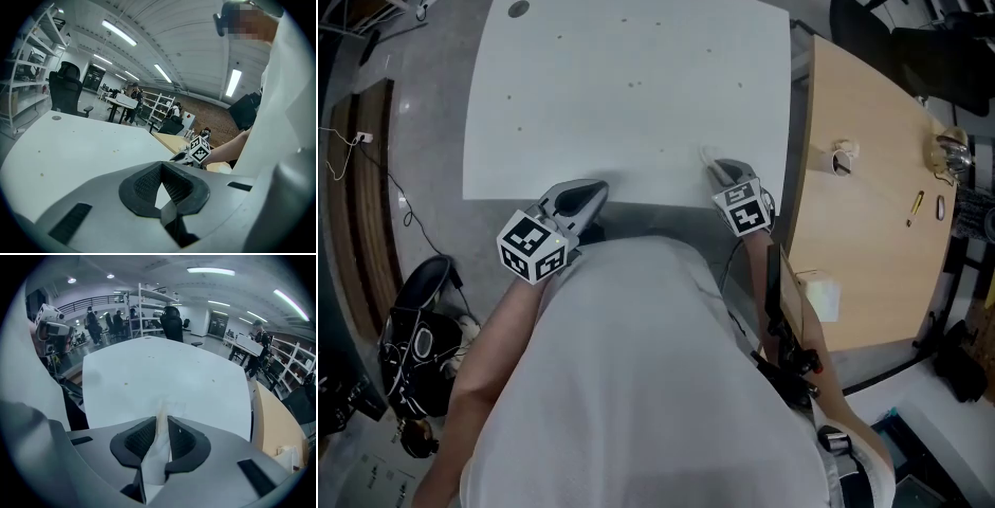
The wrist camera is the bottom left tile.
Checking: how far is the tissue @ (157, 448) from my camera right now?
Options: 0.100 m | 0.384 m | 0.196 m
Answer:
0.100 m
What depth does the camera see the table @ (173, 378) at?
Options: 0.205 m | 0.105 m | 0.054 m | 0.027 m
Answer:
0.205 m
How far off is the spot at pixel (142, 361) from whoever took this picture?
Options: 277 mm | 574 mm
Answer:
277 mm
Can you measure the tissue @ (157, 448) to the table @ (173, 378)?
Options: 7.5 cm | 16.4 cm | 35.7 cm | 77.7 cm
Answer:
16.4 cm
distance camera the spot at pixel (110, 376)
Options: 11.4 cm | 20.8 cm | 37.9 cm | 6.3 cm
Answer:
20.8 cm
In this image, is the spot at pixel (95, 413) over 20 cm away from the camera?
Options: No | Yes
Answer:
No
